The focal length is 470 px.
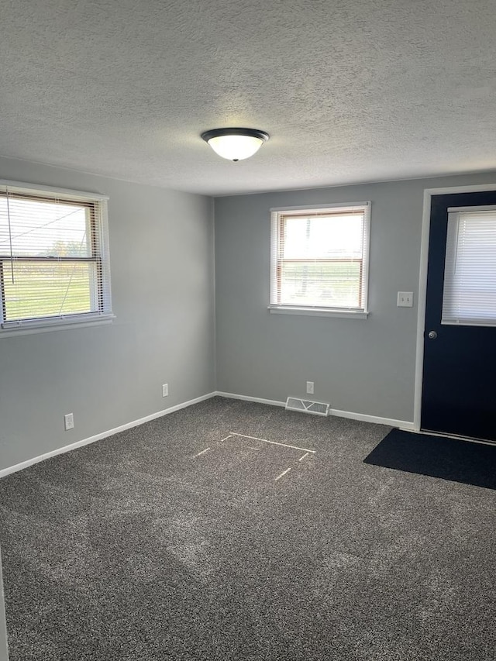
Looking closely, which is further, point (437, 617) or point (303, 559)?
point (303, 559)

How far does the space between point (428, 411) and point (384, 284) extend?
122 cm

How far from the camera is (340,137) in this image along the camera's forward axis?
268cm

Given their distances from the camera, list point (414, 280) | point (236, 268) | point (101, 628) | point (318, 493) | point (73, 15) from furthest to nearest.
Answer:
point (236, 268) > point (414, 280) > point (318, 493) > point (101, 628) > point (73, 15)

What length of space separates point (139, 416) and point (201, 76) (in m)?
3.34

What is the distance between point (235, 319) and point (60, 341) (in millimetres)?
2043

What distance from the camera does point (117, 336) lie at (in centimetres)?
417

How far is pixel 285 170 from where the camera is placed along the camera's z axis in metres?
3.65

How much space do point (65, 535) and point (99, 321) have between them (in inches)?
71.9

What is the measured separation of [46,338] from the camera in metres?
3.55

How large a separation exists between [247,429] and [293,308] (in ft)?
4.32

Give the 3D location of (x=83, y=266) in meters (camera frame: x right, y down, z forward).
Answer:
(-1.35, -0.52, 3.85)

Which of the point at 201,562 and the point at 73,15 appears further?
the point at 201,562

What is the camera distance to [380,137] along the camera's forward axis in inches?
105

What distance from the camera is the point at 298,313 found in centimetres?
478

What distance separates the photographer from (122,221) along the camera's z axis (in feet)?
13.5

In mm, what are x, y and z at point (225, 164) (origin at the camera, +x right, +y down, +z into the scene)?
(-164, -1190, 3379)

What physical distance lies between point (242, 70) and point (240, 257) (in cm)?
336

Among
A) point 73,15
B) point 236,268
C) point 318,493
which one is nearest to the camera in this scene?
point 73,15

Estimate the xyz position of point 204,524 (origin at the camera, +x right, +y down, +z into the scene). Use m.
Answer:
(-0.25, 1.14, 2.76)

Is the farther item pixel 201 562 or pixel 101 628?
pixel 201 562

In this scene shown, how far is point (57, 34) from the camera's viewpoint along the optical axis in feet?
4.73

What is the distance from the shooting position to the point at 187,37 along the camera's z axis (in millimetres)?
1463
